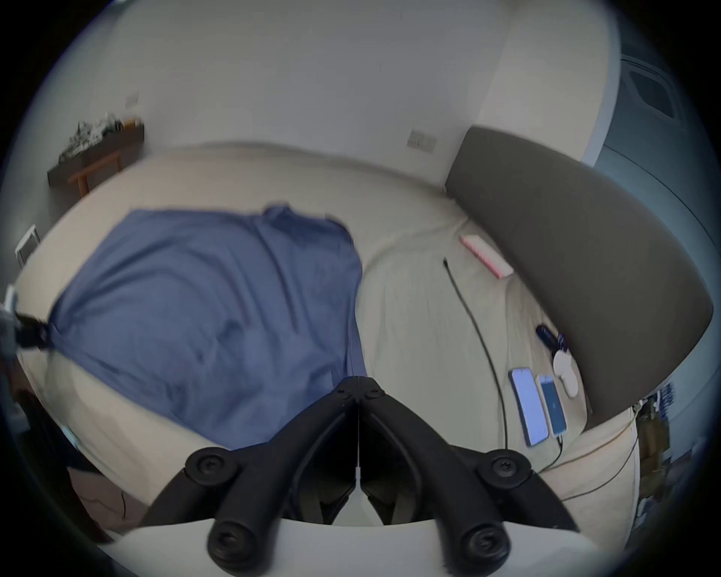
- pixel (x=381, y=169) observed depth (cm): 112.2
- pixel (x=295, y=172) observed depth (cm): 75.8
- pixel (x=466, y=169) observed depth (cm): 100.3
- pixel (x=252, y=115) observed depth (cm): 87.5
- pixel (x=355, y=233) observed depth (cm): 52.1
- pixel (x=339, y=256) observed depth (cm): 43.3
